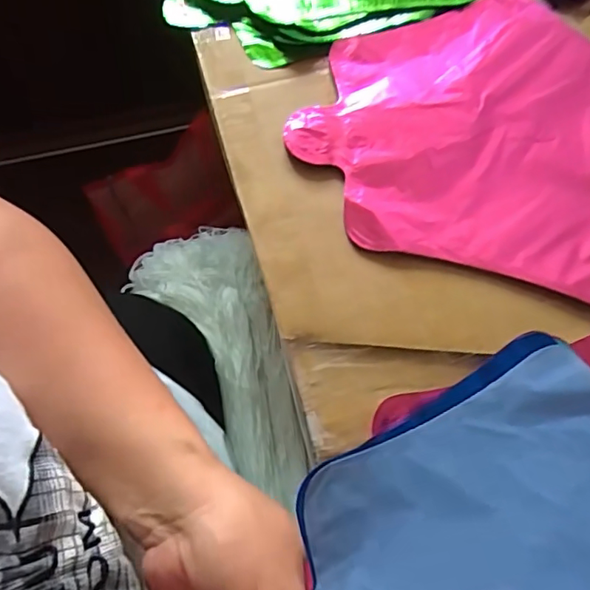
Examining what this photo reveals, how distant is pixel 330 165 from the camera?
338mm

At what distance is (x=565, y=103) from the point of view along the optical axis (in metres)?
0.365

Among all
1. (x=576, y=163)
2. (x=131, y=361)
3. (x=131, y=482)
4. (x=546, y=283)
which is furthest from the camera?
(x=576, y=163)

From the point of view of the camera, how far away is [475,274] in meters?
0.320

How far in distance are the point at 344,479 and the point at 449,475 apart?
55 mm

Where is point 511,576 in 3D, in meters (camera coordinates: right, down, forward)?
(0.103, 0.133, 0.271)

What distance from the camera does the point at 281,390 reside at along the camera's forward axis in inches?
21.20

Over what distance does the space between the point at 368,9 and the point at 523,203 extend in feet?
0.635

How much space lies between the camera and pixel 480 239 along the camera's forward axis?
0.325 meters

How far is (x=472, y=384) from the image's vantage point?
29.5cm

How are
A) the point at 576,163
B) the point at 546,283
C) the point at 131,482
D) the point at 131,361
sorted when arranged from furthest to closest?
the point at 576,163 → the point at 546,283 → the point at 131,361 → the point at 131,482

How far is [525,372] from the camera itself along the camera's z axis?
0.297 metres

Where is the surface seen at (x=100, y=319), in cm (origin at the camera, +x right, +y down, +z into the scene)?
(-10.5, 1.3, 29.0)

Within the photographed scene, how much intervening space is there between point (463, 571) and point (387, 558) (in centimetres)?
3.7

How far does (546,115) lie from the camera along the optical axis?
1.186ft

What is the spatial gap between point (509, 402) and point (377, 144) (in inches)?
6.87

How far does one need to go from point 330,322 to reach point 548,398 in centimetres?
12.3

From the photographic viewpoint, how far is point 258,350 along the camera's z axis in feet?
1.754

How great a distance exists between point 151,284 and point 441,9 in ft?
1.203

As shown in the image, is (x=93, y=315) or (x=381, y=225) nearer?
(x=93, y=315)

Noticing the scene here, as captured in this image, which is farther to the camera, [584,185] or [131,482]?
[584,185]

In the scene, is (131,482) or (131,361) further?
(131,361)

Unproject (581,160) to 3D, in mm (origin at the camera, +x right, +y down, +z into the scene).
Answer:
(190, -90, 352)
